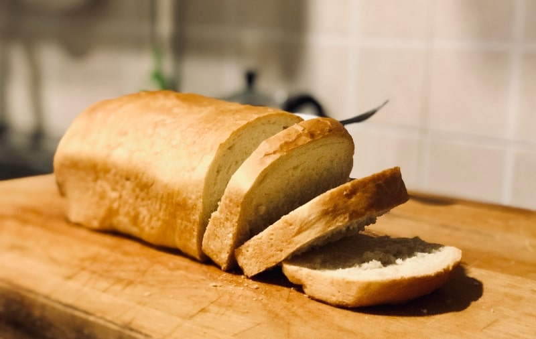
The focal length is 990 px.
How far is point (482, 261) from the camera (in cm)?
66.3
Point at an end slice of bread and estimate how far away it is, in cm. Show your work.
Position in the image: (372, 270)
Edges: (286, 275), (457, 264)
Span in pixels = √((457 − 286)² + (275 − 264)²) = 171 px
Actual span ≈ 10.4 cm
Distance from the camera = focal length × actual span / span in pixels = 990 × 10.4 / 171 = 60.2 cm
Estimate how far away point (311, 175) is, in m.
0.652
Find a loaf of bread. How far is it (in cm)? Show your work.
Position in the image: (244, 195)
Edges: (67, 134), (459, 262)
Span in pixels = √((459 − 67)² + (262 − 134)²) = 412 px
Actual span ≈ 27.0 cm
Distance from the camera = focal length × actual span / span in pixels = 990 × 27.0 / 412 = 64.9 cm
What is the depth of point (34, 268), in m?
0.664
